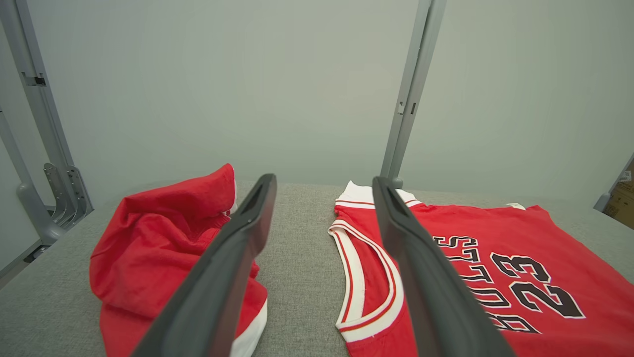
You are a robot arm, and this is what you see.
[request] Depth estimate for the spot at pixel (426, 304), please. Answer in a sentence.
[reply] The camera is 0.062m from the spot at pixel (426, 304).
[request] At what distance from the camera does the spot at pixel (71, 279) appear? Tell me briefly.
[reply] About 0.228m from the camera.
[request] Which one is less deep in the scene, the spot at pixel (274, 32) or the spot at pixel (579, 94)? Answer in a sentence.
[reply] It's the spot at pixel (274, 32).
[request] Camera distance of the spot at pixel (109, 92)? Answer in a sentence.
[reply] It's roughly 0.516m from the lens.
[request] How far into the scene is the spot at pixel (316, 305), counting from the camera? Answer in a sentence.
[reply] It's about 0.232m away.
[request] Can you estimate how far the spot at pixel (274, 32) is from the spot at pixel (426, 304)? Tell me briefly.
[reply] Somewhere around 0.575m.
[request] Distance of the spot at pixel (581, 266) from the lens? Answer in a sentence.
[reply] The spot at pixel (581, 266) sits about 0.298m away.
